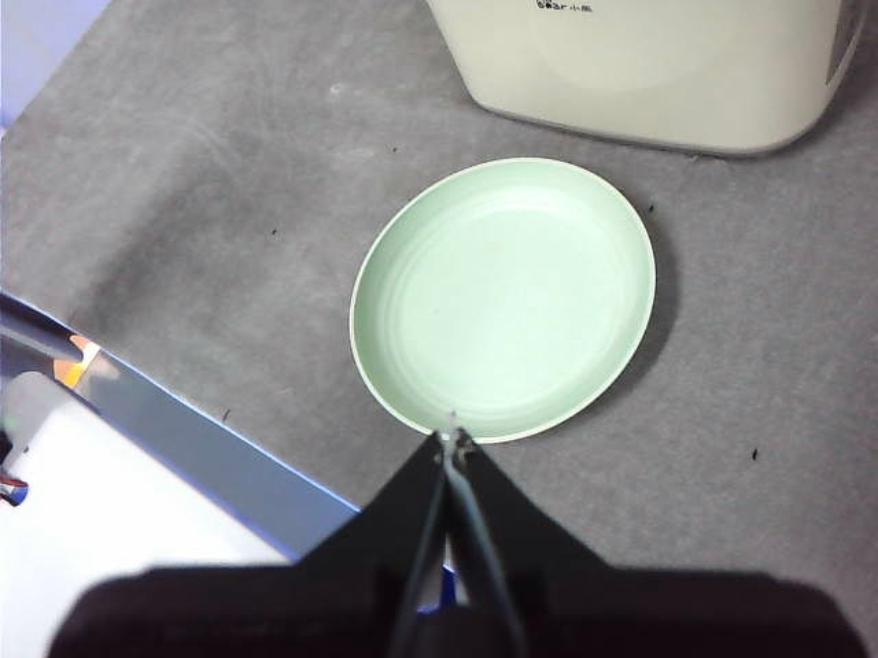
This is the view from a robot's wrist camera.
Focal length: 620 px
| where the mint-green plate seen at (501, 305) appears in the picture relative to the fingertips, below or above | above |
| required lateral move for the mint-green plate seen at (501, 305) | right |
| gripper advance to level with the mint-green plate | 263 millimeters |
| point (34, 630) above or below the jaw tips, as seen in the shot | below |
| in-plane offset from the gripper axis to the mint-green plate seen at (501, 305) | right 34 millimeters, down 59 millimeters |
